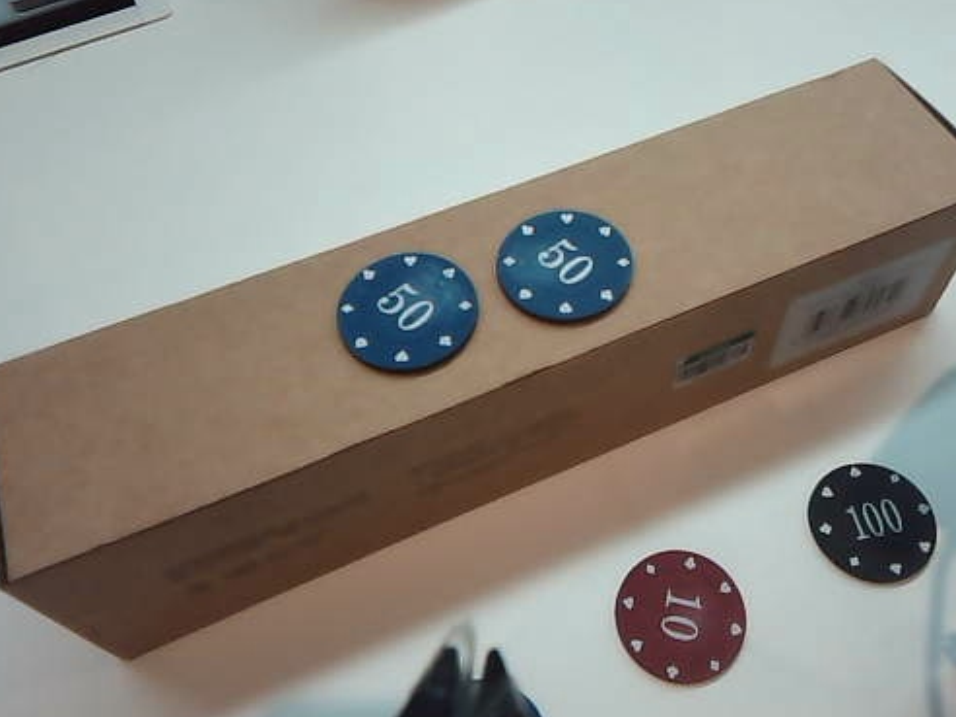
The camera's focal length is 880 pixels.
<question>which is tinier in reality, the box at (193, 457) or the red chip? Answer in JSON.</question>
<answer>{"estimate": "red chip"}</answer>
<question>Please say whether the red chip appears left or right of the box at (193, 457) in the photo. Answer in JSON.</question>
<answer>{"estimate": "right"}</answer>
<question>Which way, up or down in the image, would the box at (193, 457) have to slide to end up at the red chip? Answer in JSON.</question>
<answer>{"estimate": "down"}</answer>
